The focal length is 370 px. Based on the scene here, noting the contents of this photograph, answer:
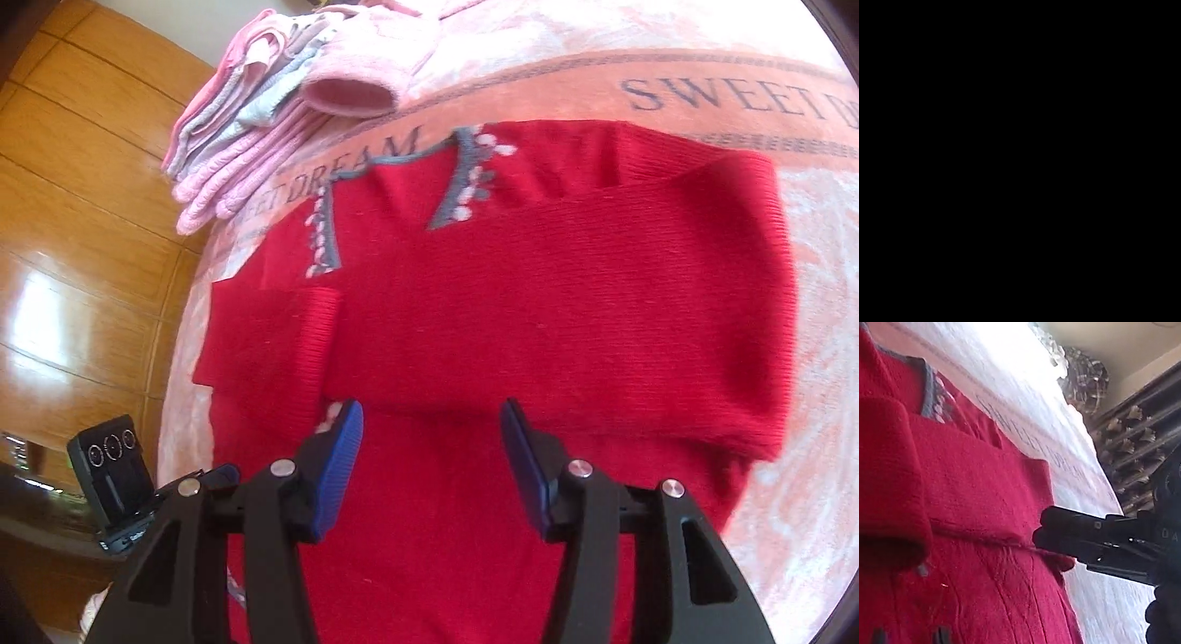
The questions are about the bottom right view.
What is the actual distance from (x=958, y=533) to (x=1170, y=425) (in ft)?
9.48

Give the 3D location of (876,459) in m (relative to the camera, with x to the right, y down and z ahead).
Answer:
(-0.070, -0.013, 0.172)

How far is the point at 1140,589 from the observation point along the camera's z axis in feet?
2.65

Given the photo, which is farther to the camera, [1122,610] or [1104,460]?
[1104,460]

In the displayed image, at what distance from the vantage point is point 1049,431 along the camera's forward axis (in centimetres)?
74.8

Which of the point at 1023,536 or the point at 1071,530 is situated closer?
the point at 1071,530

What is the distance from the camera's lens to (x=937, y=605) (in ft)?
0.63

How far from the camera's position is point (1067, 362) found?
2.23 meters

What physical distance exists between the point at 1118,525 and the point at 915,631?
0.477ft

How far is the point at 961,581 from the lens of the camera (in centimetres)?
22.3

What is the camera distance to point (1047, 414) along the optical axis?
823 millimetres

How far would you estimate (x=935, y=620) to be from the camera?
0.604 ft

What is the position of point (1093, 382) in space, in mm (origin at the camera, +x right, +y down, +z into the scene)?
(541, -703, 2527)

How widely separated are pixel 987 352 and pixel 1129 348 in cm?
245.5

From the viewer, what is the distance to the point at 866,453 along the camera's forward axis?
0.558 ft

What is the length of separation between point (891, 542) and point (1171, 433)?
2939 millimetres

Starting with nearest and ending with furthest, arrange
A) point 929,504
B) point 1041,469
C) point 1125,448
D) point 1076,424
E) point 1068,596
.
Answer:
point 929,504, point 1068,596, point 1041,469, point 1076,424, point 1125,448

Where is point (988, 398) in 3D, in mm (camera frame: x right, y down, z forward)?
(-41, -118, 515)

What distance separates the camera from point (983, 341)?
735 mm

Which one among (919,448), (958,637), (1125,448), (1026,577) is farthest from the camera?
(1125,448)

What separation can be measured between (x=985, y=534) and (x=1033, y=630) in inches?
3.29

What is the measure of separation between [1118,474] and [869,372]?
9.124 ft
